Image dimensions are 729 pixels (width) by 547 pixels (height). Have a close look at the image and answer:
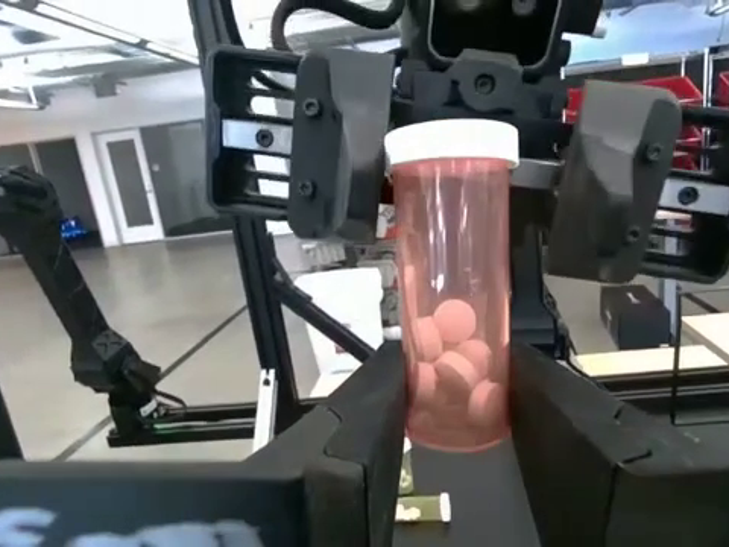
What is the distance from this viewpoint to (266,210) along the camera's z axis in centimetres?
19.1

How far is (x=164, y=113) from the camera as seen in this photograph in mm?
4964

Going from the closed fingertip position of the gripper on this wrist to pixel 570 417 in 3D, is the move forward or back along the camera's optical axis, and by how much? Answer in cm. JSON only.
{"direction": "back", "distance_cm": 4.0}

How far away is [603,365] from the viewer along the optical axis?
73.8cm

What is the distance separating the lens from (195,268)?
5.272 m

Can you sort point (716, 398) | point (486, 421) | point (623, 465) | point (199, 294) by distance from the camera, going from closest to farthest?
point (623, 465), point (486, 421), point (716, 398), point (199, 294)

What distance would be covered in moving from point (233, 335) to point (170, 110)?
8.618ft

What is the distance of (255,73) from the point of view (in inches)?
6.72

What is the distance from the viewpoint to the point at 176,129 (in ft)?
16.377

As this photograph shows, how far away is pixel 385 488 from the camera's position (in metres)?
0.071

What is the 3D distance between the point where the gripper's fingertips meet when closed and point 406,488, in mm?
499

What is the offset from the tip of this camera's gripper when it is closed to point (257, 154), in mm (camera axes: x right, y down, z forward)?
(-57, -62, 70)

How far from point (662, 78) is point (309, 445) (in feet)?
16.329

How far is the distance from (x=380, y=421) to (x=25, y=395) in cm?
362.1

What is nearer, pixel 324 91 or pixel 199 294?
pixel 324 91

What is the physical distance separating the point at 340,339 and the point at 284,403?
130 millimetres

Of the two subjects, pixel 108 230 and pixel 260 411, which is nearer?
pixel 260 411

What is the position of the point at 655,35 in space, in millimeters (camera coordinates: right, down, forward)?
(2569, -2104, 4116)

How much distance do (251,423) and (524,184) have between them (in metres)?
0.661

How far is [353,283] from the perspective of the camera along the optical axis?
96.59 inches

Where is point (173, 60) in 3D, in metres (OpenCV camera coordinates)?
(-1.824, -2.053, 4.865)

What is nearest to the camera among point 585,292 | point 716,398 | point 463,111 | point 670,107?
point 670,107

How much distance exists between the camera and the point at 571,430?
0.066 m

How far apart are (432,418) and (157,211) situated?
18.108 ft

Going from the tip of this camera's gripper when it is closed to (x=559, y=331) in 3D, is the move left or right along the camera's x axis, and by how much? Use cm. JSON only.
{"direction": "right", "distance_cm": 25.2}

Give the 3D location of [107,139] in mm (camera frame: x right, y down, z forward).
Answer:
(-2483, -1302, 4947)

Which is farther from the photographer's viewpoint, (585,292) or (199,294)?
(199,294)
